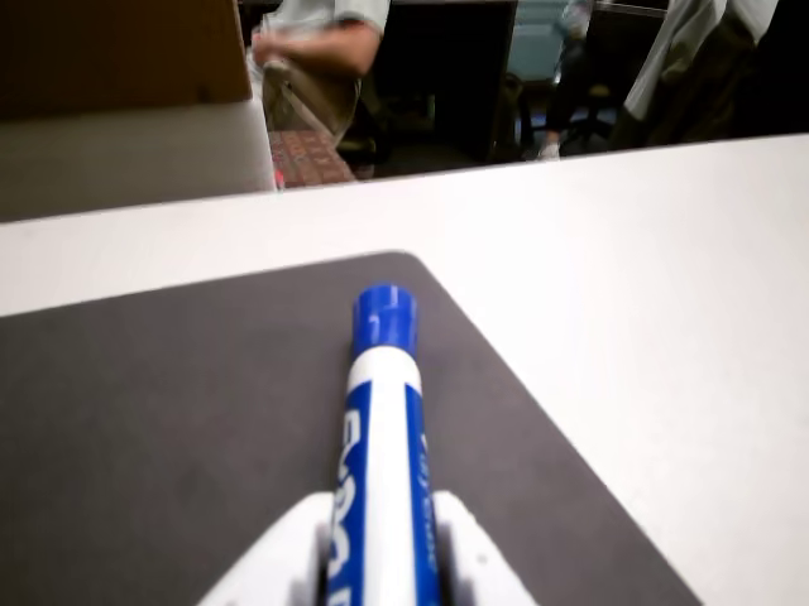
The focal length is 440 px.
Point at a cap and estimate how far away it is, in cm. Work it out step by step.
Pixel: (386, 318)
Endpoints: (353, 321), (416, 321)
Apparent size = 416 - 353 = 63 px
Real size ≈ 1.7 cm
Distance from the camera = focal length · real size / apparent size = 440 · 1.7 / 63 = 11.9 cm
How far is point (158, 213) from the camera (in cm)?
19.2
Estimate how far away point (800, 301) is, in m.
0.150
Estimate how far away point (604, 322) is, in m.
0.140
